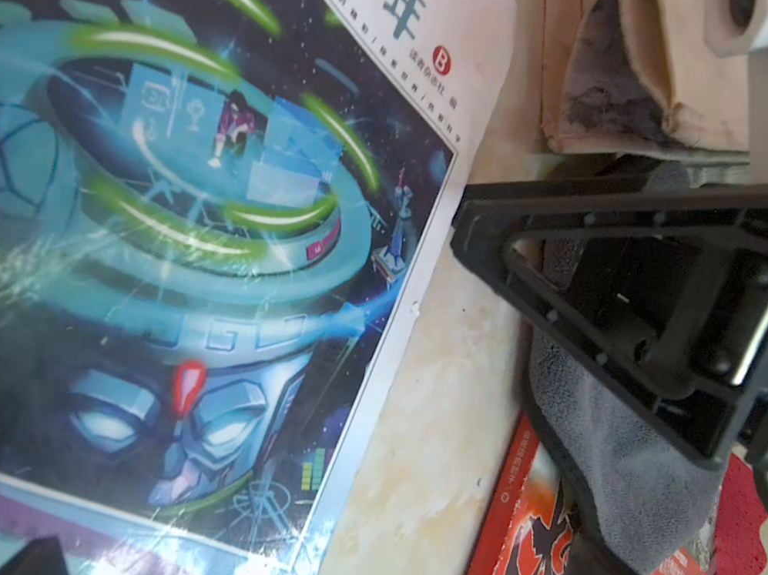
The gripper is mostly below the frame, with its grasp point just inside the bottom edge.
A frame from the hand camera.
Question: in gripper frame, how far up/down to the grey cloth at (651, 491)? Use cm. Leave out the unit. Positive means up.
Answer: -17.6

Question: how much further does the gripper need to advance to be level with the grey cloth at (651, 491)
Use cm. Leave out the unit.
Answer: 16.6

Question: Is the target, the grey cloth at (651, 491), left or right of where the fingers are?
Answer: right

